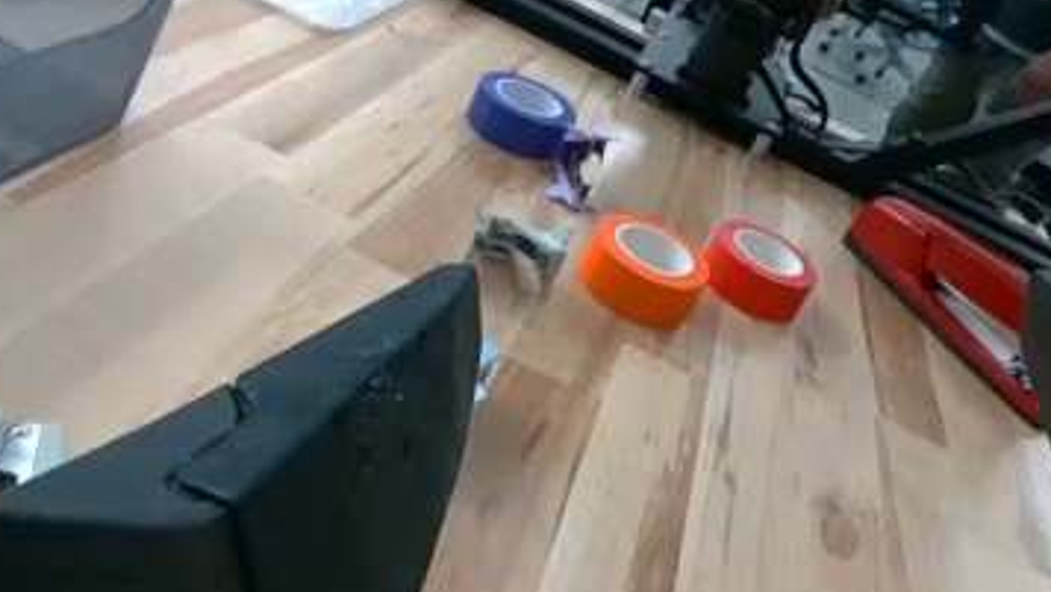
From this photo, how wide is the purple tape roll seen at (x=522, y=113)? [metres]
My estimate is 0.059 metres.
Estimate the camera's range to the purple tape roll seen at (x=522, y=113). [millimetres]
553 millimetres.
